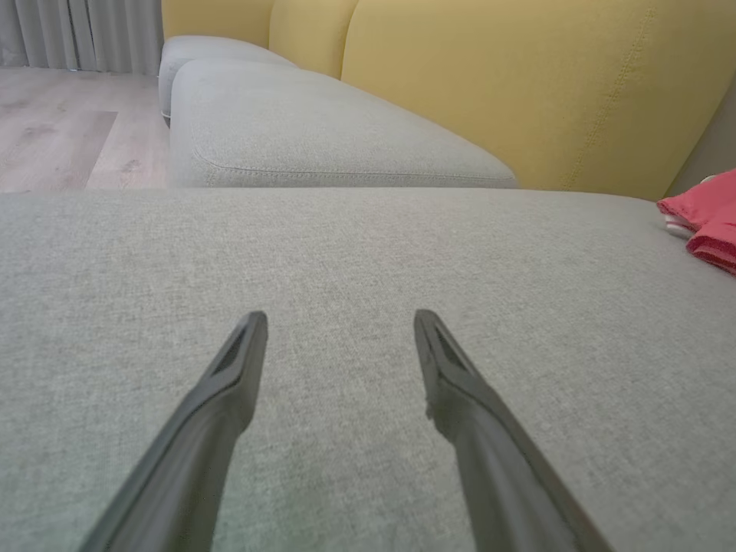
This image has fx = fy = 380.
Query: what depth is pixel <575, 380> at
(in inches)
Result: 6.1in.
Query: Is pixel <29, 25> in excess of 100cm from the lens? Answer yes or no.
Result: Yes.
